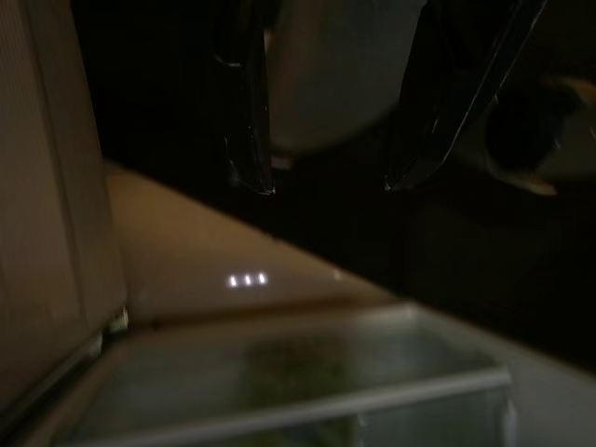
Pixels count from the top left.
### So which is further, the point at (488, 353) or the point at (242, 153)?
The point at (488, 353) lies farther out.

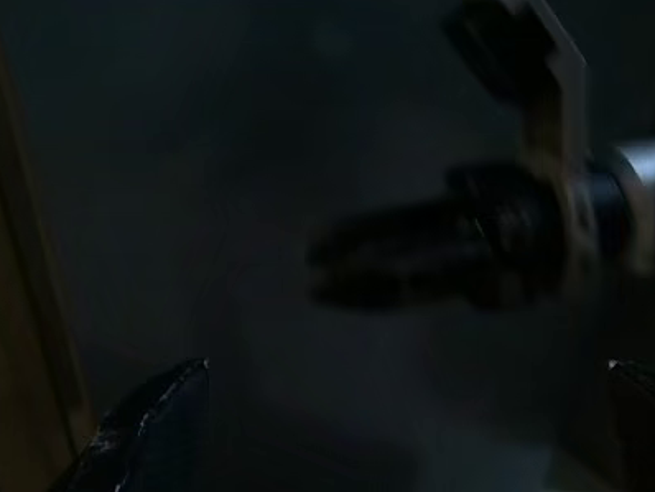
### So which is further, the point at (473, 30) or the point at (112, 451)?
The point at (473, 30) lies farther out.

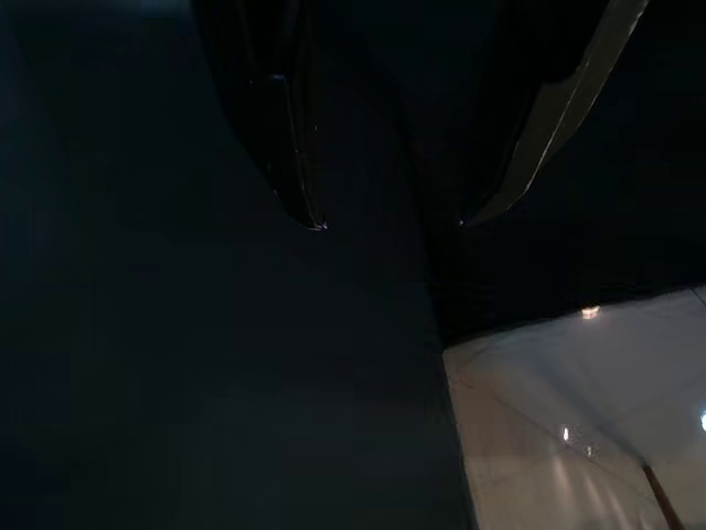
### So which is further, the point at (217, 56) or the point at (513, 194)?
The point at (513, 194) lies farther out.

